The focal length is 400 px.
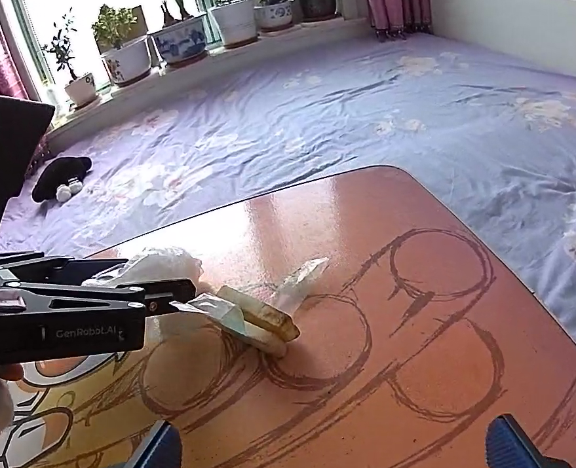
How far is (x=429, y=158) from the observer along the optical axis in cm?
84.8

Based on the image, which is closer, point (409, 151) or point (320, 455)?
point (320, 455)

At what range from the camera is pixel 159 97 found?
63.66 inches

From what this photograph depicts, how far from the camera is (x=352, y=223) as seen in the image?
288mm

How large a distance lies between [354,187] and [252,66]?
1548 mm

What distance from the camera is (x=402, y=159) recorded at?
86.4cm

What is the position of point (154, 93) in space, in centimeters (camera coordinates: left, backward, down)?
(57.3, -159.8, -61.6)

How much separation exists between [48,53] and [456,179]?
166.3cm

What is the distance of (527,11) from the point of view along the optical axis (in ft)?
3.880

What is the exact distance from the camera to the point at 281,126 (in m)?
1.160

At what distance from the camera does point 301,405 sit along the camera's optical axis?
0.570ft

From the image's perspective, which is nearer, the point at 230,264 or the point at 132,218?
the point at 230,264

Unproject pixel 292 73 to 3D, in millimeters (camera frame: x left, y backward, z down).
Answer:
(-4, -1560, -659)

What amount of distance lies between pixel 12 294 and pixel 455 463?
193 millimetres

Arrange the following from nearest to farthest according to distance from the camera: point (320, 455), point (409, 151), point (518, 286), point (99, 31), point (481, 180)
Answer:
point (320, 455) < point (518, 286) < point (481, 180) < point (409, 151) < point (99, 31)

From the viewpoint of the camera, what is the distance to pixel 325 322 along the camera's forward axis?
21.4 cm

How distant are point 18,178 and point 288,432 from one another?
15.9 centimetres

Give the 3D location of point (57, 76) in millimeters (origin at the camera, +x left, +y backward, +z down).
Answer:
(1013, -1473, -736)

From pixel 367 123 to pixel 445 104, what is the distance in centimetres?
26.1

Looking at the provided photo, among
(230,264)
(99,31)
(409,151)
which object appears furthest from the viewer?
(99,31)

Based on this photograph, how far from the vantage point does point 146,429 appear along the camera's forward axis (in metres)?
0.180

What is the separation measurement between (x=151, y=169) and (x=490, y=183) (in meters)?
0.910

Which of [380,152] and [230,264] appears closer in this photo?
[230,264]
